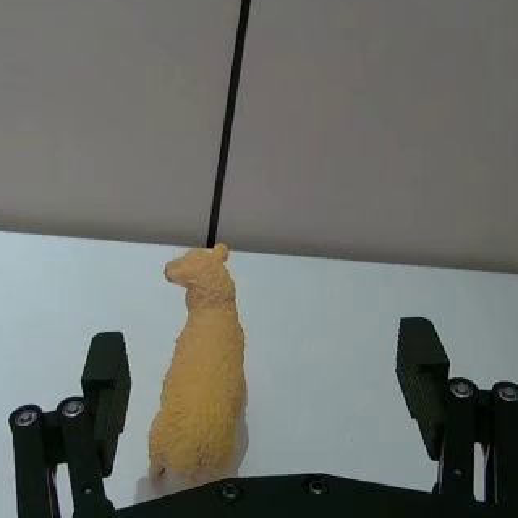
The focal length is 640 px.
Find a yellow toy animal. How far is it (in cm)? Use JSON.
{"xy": [203, 379], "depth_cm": 20.2}
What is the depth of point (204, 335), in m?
0.21
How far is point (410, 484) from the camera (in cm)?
24.6
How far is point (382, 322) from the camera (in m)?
0.31
